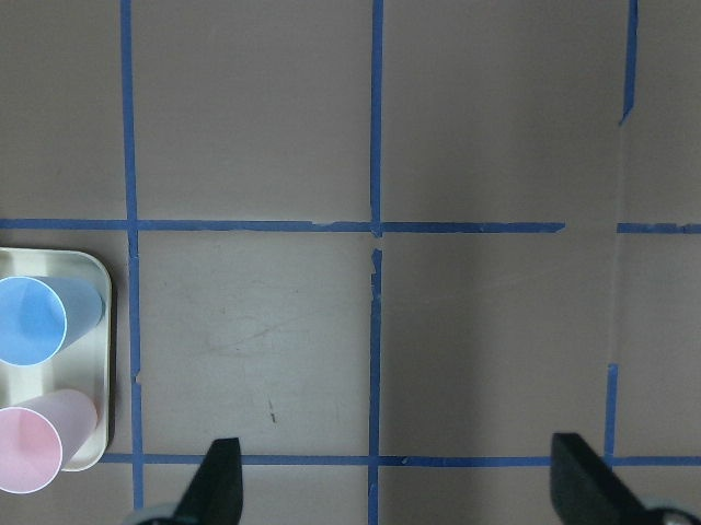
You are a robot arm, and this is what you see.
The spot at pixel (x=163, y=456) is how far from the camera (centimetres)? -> 51.8 centimetres
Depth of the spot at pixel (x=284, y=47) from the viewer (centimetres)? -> 48.4 centimetres
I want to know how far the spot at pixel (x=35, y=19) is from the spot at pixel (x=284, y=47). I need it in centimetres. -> 23.9 centimetres
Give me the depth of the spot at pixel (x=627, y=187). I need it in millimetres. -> 497 millimetres
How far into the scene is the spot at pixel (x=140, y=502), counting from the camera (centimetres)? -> 52.1 centimetres
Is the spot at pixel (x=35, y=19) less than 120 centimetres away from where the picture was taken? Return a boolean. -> True
